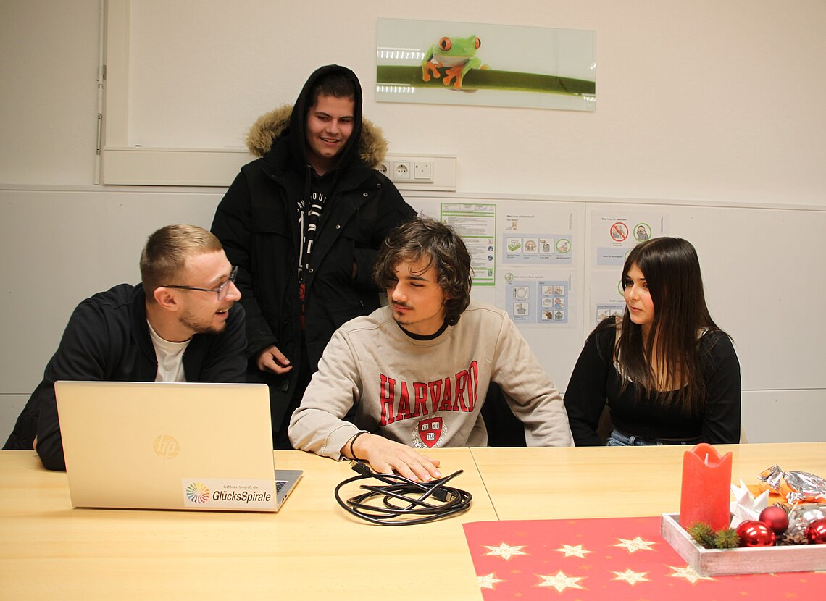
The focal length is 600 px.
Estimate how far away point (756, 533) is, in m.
0.863
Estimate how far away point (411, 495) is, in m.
1.088
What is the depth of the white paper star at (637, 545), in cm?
93.6
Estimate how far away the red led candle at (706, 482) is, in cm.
90.5
